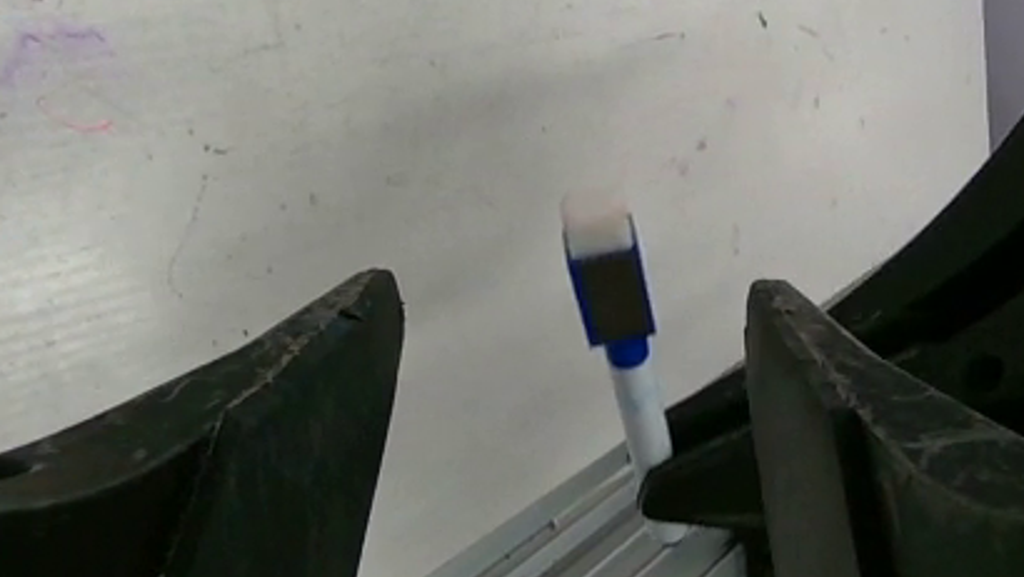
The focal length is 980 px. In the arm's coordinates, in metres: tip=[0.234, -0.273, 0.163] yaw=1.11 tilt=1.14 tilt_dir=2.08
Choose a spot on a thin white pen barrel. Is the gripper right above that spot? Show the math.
Thin white pen barrel: pixel (635, 385)
Spot straight below the gripper: (122, 240)
Error right in the picture ≈ 0.044 m
Error up in the picture ≈ -0.025 m
Picture right, in the arm's axes = (cos(yaw), sin(yaw)) = (cos(1.11), sin(1.11)) = (0.445, 0.896)
Picture up, in the arm's axes = (-sin(yaw), cos(yaw)) = (-0.896, 0.445)
Move = error right × picture right + error up × picture up = 0.044 × (0.445, 0.896) + (-0.025) × (-0.896, 0.445) = (0.042, 0.028) m
Target = tip + move = (0.234, -0.273) + (0.042, 0.028) = (0.276, -0.245) m
Length of the move = √(0.042² + 0.028²) = 0.050 m
Lined up (within 0.02 m)? 0.050 ≥ 0.02, so no
